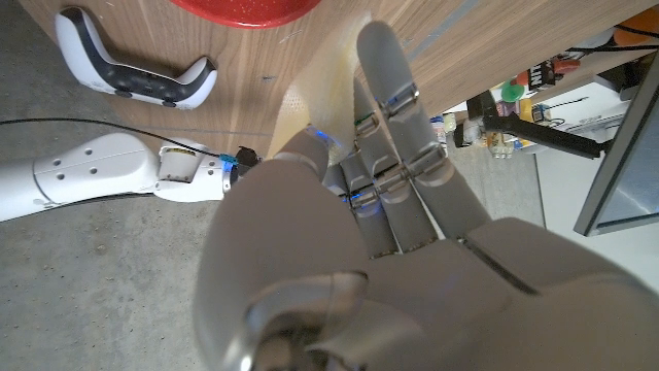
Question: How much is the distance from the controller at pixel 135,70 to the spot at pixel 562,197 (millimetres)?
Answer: 2361 millimetres.

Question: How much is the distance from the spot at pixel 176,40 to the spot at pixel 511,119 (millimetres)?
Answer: 892 millimetres.

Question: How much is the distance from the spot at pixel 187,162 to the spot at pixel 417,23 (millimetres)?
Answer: 393 millimetres.

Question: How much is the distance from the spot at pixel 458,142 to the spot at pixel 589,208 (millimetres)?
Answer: 860 millimetres.

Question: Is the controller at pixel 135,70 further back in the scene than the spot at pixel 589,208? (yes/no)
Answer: No.

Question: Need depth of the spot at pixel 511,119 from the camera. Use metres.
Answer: 0.730 metres.

